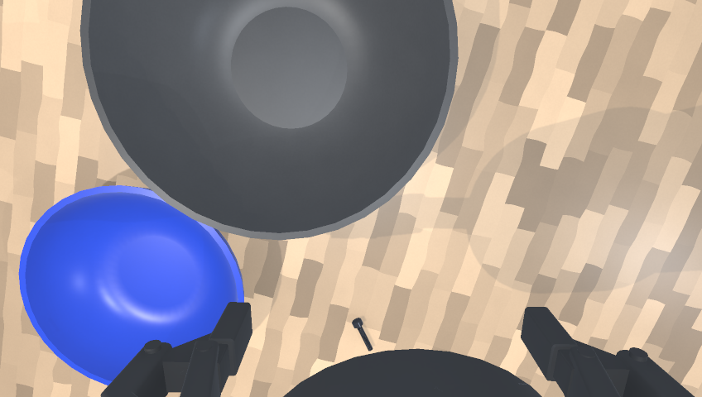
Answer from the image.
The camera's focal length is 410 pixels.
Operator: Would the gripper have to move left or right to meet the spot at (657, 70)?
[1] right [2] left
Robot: 1
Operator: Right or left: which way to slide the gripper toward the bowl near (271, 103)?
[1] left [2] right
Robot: 1
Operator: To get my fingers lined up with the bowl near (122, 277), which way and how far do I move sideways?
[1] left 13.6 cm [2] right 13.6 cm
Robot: 1
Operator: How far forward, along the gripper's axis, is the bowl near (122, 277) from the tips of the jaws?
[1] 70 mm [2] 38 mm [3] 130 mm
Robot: 1
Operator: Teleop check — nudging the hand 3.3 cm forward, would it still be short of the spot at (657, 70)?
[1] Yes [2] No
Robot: 1
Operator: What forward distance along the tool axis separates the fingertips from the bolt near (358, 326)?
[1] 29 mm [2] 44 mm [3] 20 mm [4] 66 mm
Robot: 4
